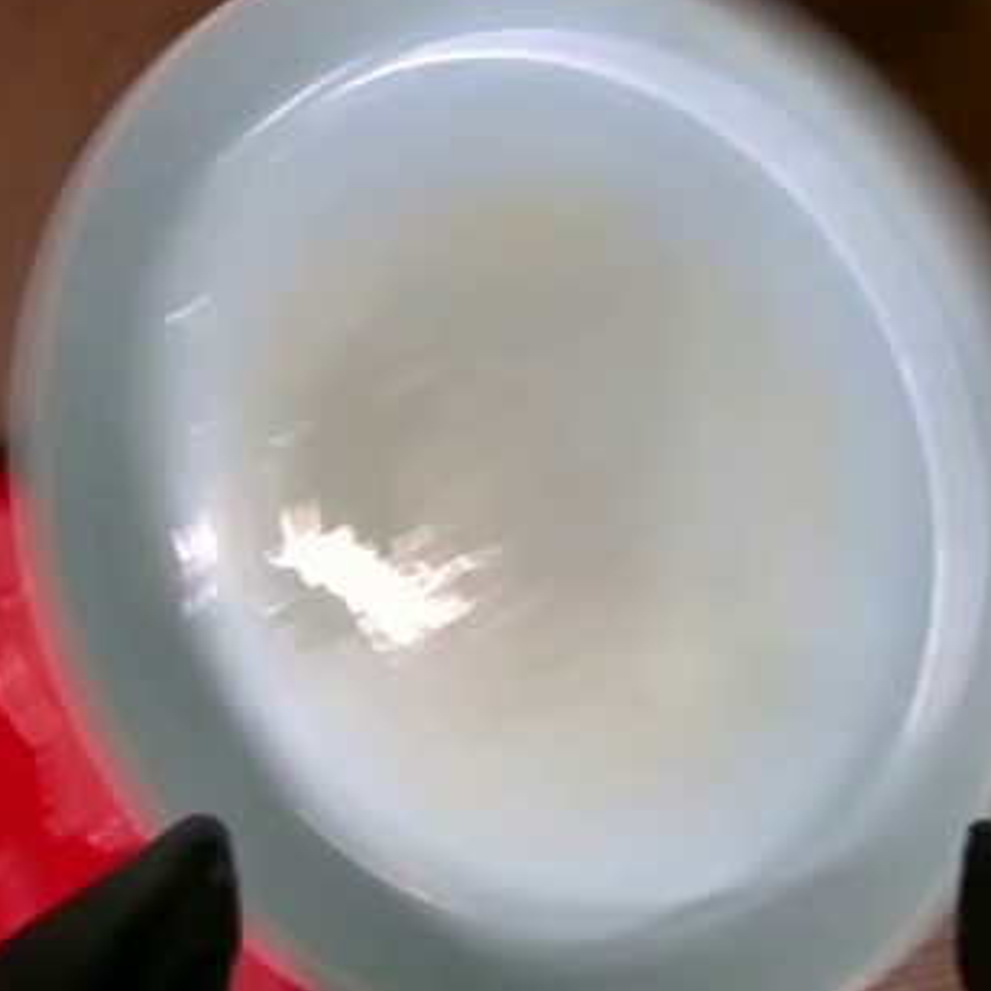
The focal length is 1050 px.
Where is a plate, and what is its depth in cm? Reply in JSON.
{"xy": [545, 464], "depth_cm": 18.1}
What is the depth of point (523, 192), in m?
0.171
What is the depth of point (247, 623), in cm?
21.3
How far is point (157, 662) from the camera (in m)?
0.214
